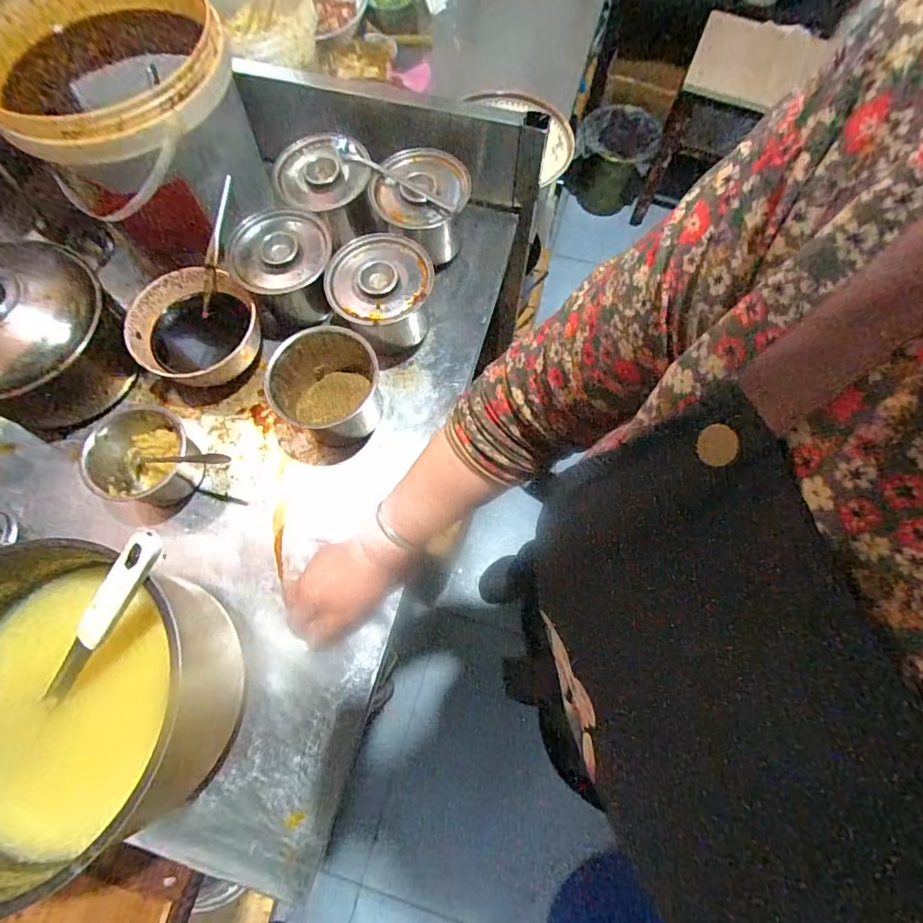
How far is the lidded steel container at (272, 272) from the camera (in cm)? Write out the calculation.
Edges: (280, 208), (280, 337)
Physical span ≈ 16.0 cm
Span in pixels = 337 - 208 = 129 px
Focal length ≈ 490 px
Distance from the camera = focal length · physical span / span in pixels = 490 · 16.0 / 129 = 60.8 cm
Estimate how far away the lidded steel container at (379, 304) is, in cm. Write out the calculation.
Edges: (380, 232), (380, 356)
Physical span ≈ 14.7 cm
Span in pixels = 356 - 232 = 124 px
Distance from the camera = focal length · physical span / span in pixels = 490 · 14.7 / 124 = 58.1 cm
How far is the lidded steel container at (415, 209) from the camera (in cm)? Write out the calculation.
Edges: (434, 148), (434, 266)
Physical span ≈ 14.9 cm
Span in pixels = 266 - 148 = 118 px
Distance from the camera = focal length · physical span / span in pixels = 490 · 14.9 / 118 = 61.9 cm
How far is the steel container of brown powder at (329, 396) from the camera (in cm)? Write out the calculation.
Edges: (322, 325), (322, 465)
Physical span ≈ 15.7 cm
Span in pixels = 465 - 325 = 140 px
Distance from the camera = focal length · physical span / span in pixels = 490 · 15.7 / 140 = 55.0 cm
